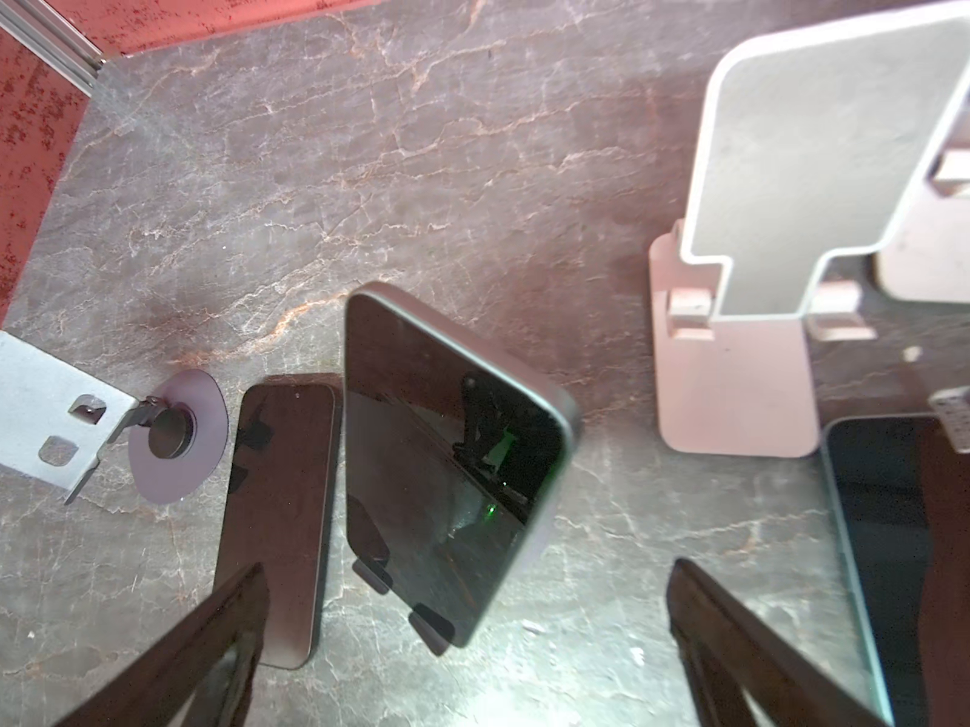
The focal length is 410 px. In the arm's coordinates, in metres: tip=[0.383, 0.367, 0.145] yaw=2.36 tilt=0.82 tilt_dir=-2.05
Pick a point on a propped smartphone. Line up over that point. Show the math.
Propped smartphone: at (462, 428)
Where the gripper would land: (493, 561)
Offset right in the image ≈ 0.001 m
Offset up in the image ≈ 0.035 m
Image right, in the arm's axes = (cos(yaw), sin(yaw)) = (cos(2.36), sin(2.36)) = (-0.710, 0.704)
Image up, in the arm's axes = (-sin(yaw), cos(yaw)) = (-0.704, -0.710)
Move = offset right * image right + offset up * image up = 0.001 * (-0.710, 0.704) + 0.035 * (-0.704, -0.710) = (-0.025, -0.024) m
New position = tip + move = (0.383, 0.367) + (-0.025, -0.024) = (0.358, 0.343) m
Length of the move = sqrt((-0.025)^2 + (-0.024)^2) = 0.035 m
Already lined up (within 0.02 m)? 0.035 >= 0.02, so no
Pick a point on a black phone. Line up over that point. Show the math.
Black phone: at (276, 518)
Where the gripper would land: (493, 561)
Offset right in the image ≈ -0.150 m
Offset up in the image ≈ 0.006 m
Image right, in the arm's axes = (cos(yaw), sin(yaw)) = (cos(2.36), sin(2.36)) = (-0.710, 0.704)
Image up, in the arm's axes = (-sin(yaw), cos(yaw)) = (-0.704, -0.710)
Move = offset right * image right + offset up * image up = -0.150 * (-0.710, 0.704) + 0.006 * (-0.704, -0.710) = (0.102, -0.110) m
New position = tip + move = (0.383, 0.367) + (0.102, -0.110) = (0.485, 0.257) m
Length of the move = sqrt(0.102^2 + (-0.110)^2) = 0.150 m
Already lined up (within 0.02 m)? 0.150 >= 0.02, so no
